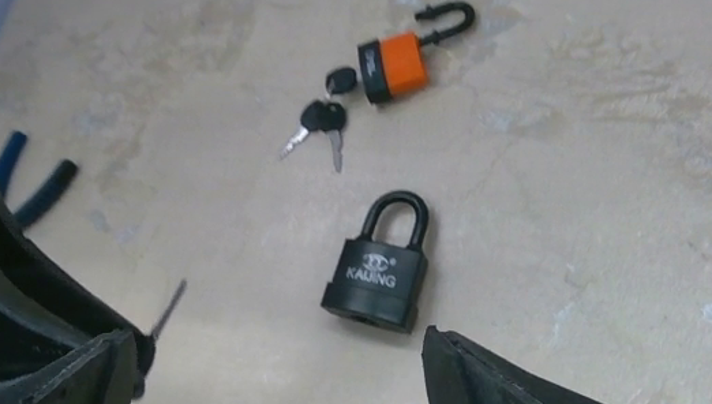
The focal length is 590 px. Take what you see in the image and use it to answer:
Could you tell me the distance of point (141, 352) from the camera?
272mm

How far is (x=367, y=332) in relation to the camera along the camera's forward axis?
0.38m

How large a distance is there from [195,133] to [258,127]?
63 millimetres

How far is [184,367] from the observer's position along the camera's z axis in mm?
414

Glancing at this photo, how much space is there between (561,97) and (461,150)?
0.07 meters

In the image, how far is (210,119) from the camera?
1.633ft

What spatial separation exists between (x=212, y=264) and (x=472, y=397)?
0.35 meters

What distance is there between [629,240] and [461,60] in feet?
0.54

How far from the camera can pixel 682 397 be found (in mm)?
305

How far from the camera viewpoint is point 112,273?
474 millimetres

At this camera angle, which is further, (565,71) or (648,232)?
(565,71)

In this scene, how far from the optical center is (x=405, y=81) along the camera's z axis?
41.6 cm

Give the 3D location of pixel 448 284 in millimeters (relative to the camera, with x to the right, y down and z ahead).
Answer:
(55, 51, 369)

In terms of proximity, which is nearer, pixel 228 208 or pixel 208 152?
pixel 228 208

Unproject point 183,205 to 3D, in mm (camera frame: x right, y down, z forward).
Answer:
(-142, 3, 472)

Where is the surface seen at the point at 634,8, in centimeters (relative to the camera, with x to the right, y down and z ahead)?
(17.2, -12.0, 39.5)

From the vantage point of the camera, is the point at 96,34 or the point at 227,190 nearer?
the point at 227,190

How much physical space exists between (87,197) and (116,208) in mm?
41

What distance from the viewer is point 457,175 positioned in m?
0.40

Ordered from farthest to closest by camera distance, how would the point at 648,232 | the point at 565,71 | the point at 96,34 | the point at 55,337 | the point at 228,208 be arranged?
the point at 96,34 > the point at 228,208 > the point at 565,71 > the point at 648,232 > the point at 55,337

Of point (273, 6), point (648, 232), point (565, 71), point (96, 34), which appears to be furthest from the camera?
point (96, 34)

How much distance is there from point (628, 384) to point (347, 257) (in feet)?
0.55

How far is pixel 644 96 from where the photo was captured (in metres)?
0.37
